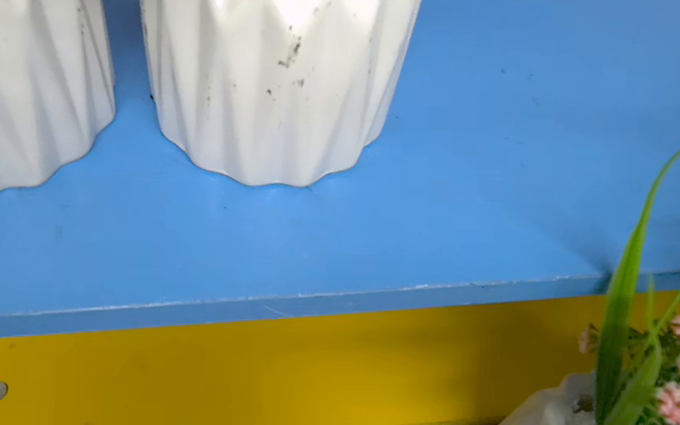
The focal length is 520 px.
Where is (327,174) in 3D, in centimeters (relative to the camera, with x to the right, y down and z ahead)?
(-0.6, -1.2, 19.2)

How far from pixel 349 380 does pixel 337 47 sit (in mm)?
193

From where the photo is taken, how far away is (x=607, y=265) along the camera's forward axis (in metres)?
0.193

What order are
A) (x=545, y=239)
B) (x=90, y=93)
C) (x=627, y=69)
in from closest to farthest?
(x=90, y=93) → (x=545, y=239) → (x=627, y=69)

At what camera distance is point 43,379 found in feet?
0.830

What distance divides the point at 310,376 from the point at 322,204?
0.135 meters

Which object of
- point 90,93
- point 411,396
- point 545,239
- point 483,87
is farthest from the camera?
point 411,396

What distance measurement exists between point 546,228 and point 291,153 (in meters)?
0.093

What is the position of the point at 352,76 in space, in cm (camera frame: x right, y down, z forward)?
(0.3, -3.7, 15.9)

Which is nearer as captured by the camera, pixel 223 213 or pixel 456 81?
pixel 223 213

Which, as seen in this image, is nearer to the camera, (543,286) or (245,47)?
(245,47)

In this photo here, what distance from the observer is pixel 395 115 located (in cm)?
22.2

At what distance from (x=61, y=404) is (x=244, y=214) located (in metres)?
0.161

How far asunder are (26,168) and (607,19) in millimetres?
279

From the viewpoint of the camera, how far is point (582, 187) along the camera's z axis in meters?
0.214

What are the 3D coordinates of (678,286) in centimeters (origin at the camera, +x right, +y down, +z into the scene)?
(11.4, 2.5, 20.0)

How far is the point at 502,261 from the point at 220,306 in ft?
0.310

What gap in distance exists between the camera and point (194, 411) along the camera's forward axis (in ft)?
0.862

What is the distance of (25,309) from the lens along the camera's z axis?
140 mm

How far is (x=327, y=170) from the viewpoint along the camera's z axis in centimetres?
19.1

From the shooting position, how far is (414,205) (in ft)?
0.635

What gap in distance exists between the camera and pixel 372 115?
7.17 inches
